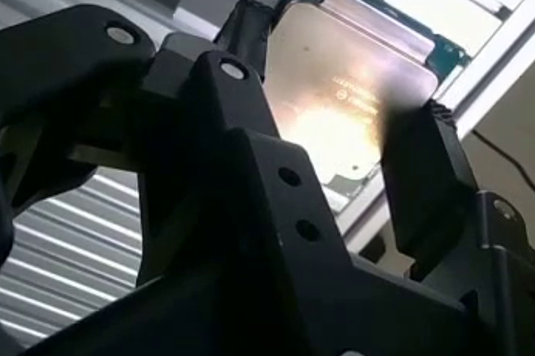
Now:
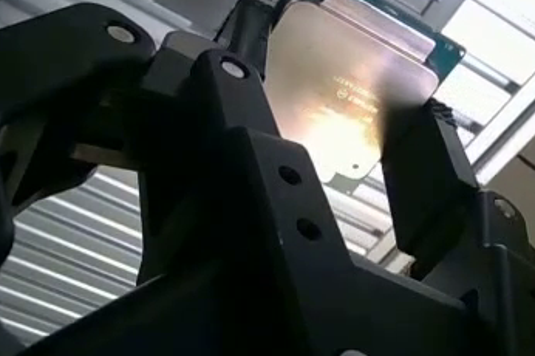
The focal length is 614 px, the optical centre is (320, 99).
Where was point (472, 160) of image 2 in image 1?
hidden
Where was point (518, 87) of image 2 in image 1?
[470, 59]
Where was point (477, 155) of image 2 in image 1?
hidden
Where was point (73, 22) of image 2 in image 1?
on the gripper
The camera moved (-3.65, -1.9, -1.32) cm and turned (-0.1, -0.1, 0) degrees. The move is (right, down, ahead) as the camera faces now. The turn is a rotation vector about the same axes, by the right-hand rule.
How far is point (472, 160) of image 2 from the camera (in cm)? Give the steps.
In image 1: hidden, so can't triangulate
Depth by eye ≈ 45.0 cm
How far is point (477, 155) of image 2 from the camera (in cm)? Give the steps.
In image 1: hidden, so can't triangulate
Depth by eye ≈ 44.8 cm
